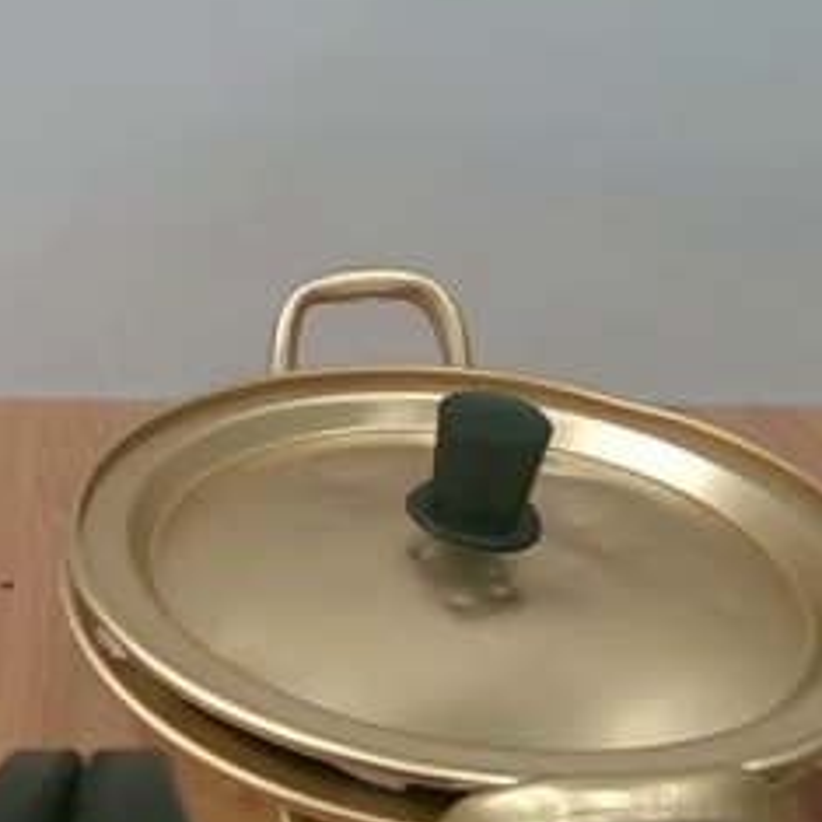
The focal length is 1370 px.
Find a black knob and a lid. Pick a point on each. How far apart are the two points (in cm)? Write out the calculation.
Black knob: pixel (494, 438), depth ≈ 26.5 cm
Lid: pixel (456, 571), depth ≈ 26.9 cm
Difference in the image plane ≈ 2.7 cm
Depth difference = 26.9 − 26.5 = 0.4 cm
Total distance = √(difference in the image plane² + depth difference²) = √(2.7² + 0.4²) = 2.7 cm
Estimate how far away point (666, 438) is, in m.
0.32
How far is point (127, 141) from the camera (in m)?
0.44
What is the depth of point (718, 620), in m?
0.26
